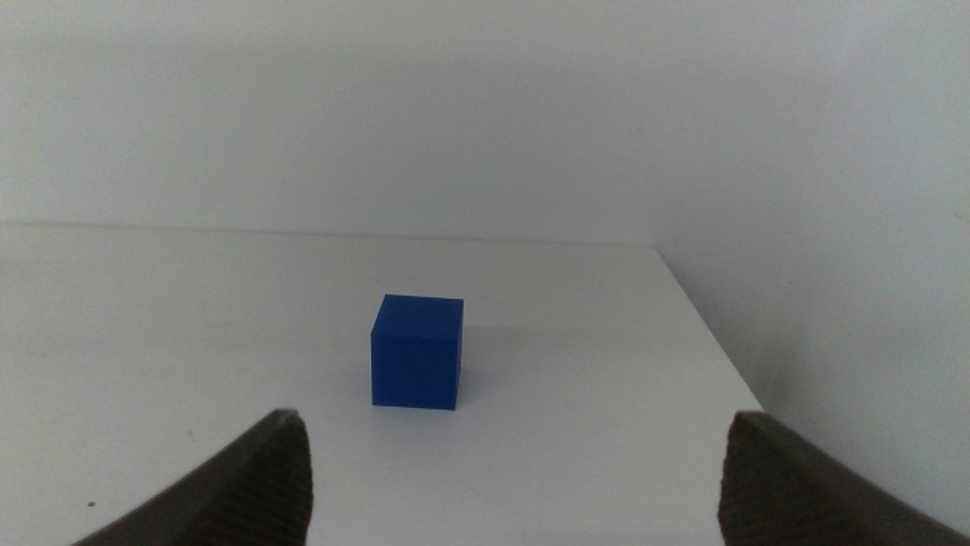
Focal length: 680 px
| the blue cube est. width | 51 millimeters |
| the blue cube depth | 395 millimeters |
